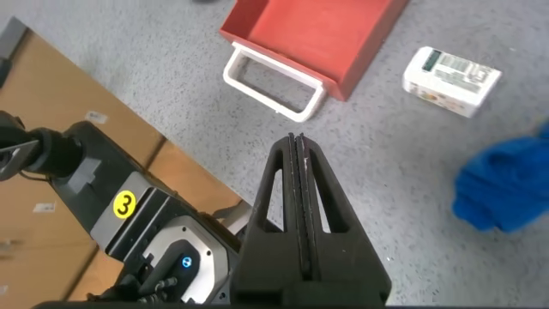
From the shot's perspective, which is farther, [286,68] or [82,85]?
[82,85]

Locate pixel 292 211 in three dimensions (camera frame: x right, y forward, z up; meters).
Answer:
(0.006, 0.085, -0.016)

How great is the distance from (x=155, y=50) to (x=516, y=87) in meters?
0.54

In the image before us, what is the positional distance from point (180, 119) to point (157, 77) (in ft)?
0.34

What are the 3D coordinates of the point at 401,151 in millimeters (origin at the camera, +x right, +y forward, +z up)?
(152, 325, 7)

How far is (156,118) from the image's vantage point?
48.1cm

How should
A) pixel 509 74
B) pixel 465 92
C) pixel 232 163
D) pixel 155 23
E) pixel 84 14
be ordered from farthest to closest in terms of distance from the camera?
pixel 84 14 > pixel 155 23 > pixel 232 163 > pixel 509 74 > pixel 465 92

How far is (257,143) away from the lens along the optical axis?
0.40m

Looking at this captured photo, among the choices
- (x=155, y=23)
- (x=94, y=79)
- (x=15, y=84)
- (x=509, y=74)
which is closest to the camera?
(x=509, y=74)

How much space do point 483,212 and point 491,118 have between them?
0.12 meters

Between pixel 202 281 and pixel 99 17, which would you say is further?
pixel 99 17

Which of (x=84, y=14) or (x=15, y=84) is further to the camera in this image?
(x=15, y=84)

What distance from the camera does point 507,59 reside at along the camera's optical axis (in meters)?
0.30

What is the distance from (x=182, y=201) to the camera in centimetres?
50.5

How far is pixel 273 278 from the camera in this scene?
67 millimetres

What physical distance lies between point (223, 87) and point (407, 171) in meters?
0.29

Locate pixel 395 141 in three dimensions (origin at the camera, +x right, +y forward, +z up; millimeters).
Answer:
(147, 330, 19)

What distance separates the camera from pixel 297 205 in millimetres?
86

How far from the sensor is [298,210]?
84mm

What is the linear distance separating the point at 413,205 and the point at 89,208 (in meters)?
0.55

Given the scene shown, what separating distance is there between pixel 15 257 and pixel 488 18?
5.489 ft

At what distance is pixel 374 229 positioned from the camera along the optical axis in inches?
12.62

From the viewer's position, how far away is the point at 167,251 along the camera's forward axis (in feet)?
1.49
